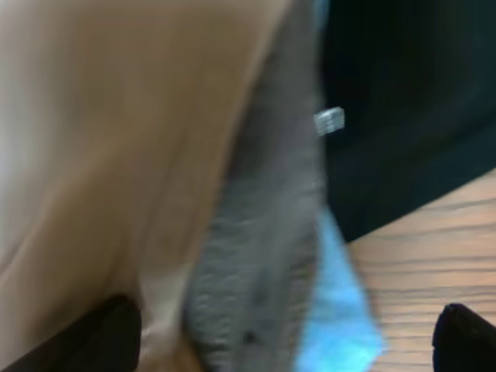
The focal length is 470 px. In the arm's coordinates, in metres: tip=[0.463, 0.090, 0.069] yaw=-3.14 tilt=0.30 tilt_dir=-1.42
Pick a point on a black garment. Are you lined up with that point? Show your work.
Black garment: pixel (462, 52)
Spot straight below the gripper: (292, 267)
Error right in the image ≈ 0.052 m
Error up in the image ≈ 0.058 m
Image right, in the arm's axes = (cos(yaw), sin(yaw)) = (cos(-3.14), sin(-3.14)) = (-1.000, -0.002)
Image up, in the arm's axes = (-sin(yaw), cos(yaw)) = (0.002, -1.000)
Move = error right × image right + error up × image up = 0.052 × (-1.000, -0.002) + 0.058 × (0.002, -1.000) = (-0.052, -0.058) m
New position = tip + move = (0.463, 0.090) + (-0.052, -0.058) = (0.411, 0.032) m
Length of the move = √((-0.052)² + (-0.058)²) = 0.078 m
Lined up (within 0.02 m)? 0.078 ≥ 0.02, so no
